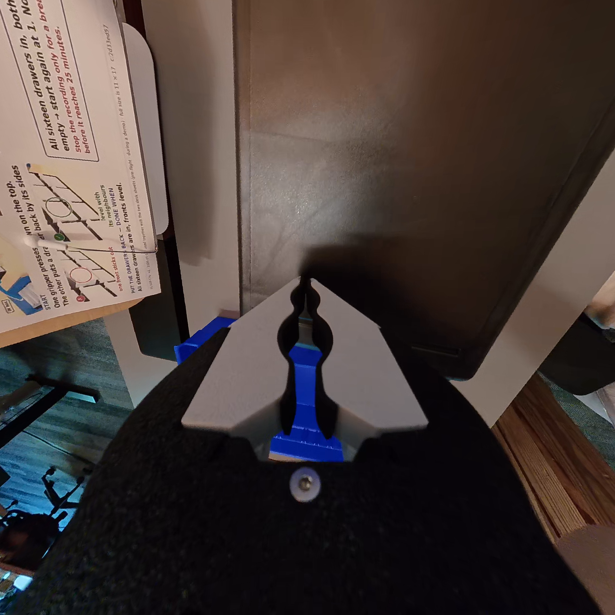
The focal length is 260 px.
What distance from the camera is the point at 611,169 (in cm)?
26.7

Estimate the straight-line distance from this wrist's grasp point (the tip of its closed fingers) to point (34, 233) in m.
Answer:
0.246

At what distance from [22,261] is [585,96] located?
370 millimetres

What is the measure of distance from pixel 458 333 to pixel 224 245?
13.08 inches

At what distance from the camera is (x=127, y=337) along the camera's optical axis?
20.39 inches

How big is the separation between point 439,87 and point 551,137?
0.049 m

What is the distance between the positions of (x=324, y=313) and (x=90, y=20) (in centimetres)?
27.5

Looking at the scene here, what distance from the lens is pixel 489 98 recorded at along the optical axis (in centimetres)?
10.0

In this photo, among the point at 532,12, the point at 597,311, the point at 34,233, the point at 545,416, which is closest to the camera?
the point at 532,12

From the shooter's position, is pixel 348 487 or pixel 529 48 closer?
pixel 348 487

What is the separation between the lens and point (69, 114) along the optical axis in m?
0.202

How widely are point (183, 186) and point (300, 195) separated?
0.296 meters

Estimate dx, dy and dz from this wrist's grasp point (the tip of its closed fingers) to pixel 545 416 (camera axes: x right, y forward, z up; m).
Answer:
(0.751, 0.660, -0.359)

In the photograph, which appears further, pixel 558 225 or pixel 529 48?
pixel 558 225

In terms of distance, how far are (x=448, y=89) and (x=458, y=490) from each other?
0.134 m

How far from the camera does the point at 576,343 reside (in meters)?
0.397

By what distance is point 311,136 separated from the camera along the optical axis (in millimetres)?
117

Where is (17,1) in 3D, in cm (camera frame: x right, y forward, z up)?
(-18.6, 16.6, 19.7)

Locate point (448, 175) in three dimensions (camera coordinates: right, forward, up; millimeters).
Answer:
(63, 115, 59)

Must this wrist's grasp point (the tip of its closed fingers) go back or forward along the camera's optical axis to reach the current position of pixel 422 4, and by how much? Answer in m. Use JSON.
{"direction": "back", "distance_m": 0.061}

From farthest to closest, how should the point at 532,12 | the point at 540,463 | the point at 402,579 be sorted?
1. the point at 540,463
2. the point at 532,12
3. the point at 402,579

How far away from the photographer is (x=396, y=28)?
0.096 meters

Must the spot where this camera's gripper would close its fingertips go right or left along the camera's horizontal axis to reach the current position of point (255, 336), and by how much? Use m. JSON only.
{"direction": "left", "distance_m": 0.019}

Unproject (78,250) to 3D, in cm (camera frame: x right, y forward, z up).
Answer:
(-21.6, 24.3, 5.4)

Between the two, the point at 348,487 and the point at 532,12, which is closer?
the point at 348,487

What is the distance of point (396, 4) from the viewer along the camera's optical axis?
93 millimetres

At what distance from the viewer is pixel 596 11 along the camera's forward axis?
0.086m
